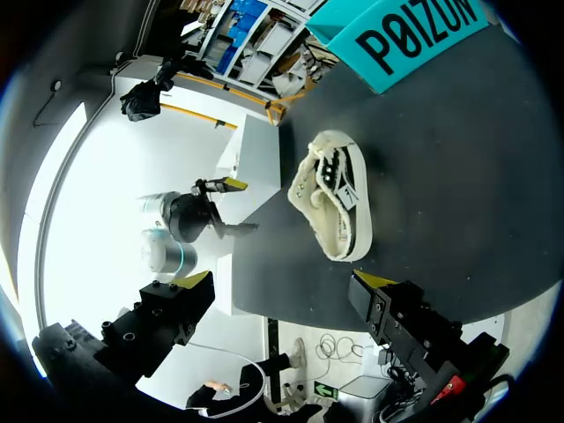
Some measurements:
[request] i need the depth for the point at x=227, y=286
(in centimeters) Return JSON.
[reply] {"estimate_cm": 121.4}
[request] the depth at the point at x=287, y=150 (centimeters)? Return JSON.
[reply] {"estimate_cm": 57.8}
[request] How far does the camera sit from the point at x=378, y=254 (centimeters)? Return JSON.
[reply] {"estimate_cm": 25.5}
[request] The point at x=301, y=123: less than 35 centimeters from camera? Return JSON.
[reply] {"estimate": false}
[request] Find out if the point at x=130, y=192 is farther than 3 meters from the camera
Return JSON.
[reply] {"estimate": false}
